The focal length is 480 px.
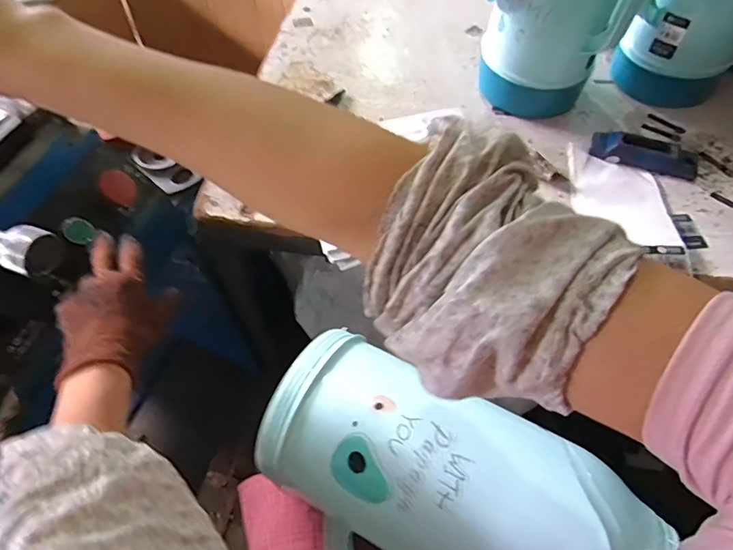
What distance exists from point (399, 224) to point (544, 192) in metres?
0.487

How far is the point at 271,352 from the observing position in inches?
34.53

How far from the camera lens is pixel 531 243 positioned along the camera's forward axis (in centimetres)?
19.9

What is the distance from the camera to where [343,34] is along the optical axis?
0.858 m

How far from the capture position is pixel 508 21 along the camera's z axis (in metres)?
0.642

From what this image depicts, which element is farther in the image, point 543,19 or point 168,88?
point 543,19

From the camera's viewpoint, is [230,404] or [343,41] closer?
[343,41]

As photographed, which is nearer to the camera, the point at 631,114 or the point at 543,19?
the point at 543,19

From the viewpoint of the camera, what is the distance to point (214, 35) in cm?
145.7

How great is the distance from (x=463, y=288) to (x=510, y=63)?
1.913 feet

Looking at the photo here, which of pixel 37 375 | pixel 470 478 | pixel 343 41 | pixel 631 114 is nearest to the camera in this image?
pixel 470 478

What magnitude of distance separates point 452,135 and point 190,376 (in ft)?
3.739

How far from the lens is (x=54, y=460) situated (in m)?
0.288

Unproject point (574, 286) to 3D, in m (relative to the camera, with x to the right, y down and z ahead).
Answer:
(0.083, 0.004, 0.194)

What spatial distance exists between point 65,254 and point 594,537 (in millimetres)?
539

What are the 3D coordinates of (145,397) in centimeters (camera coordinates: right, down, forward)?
(-51.2, 28.3, 112.1)

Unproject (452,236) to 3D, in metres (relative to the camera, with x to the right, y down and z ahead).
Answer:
(0.036, -0.016, 0.204)

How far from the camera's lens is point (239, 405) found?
126.6 cm

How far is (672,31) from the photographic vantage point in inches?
25.94

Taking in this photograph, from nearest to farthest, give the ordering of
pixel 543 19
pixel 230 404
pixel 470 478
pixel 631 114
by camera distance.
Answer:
1. pixel 470 478
2. pixel 543 19
3. pixel 631 114
4. pixel 230 404

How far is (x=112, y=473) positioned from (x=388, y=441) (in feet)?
0.624

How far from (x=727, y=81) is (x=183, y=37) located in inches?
54.04

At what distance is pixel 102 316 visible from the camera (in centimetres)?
39.4
